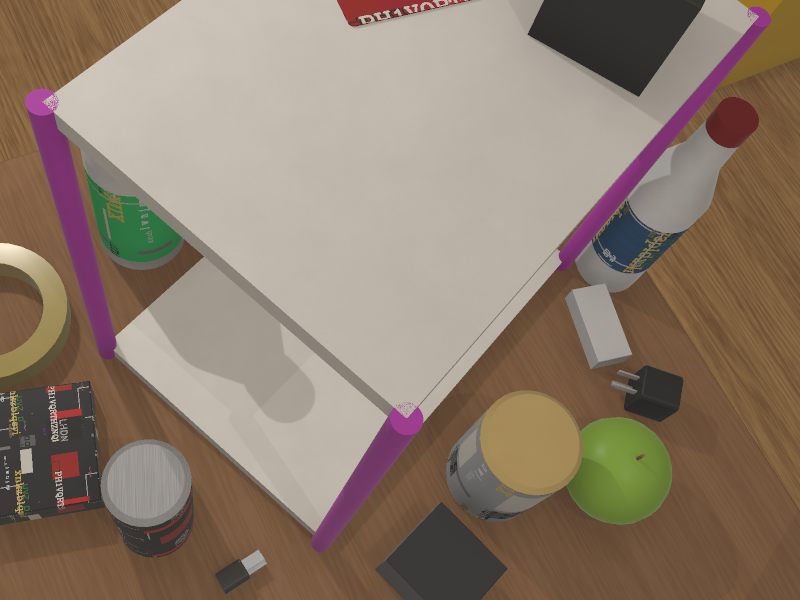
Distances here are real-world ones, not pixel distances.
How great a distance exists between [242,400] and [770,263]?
1.30 m

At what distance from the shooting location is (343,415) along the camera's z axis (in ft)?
2.39

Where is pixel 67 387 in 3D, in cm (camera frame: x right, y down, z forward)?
(-24.1, 6.3, 68.4)

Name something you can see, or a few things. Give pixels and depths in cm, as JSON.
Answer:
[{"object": "plug", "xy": [239, 571], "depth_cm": 67.0}]

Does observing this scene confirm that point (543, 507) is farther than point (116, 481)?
Yes

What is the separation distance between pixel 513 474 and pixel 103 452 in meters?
0.30

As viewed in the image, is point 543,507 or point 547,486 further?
point 543,507

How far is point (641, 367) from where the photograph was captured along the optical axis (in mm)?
811

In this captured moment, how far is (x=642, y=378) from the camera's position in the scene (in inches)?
30.29

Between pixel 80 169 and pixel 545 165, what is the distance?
0.46m

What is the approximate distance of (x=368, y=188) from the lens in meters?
0.45

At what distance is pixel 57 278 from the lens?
0.72m

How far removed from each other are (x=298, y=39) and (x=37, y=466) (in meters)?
0.37

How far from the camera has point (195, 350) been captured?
0.73 meters

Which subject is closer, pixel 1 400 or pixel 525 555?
pixel 1 400

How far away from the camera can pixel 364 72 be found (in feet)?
1.55

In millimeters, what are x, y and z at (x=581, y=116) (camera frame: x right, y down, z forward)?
(93, -94, 486)

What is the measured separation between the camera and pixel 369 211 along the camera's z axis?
441 mm
